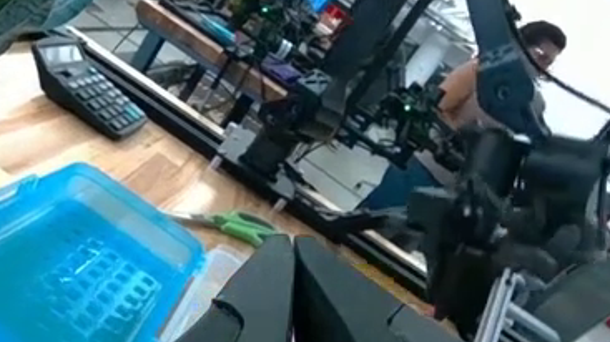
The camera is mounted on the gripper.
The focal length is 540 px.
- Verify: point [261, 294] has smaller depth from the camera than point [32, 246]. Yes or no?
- Yes
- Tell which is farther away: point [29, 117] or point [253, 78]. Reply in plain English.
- Looks like point [253, 78].
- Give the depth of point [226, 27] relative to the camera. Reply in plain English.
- About 1.995 m.
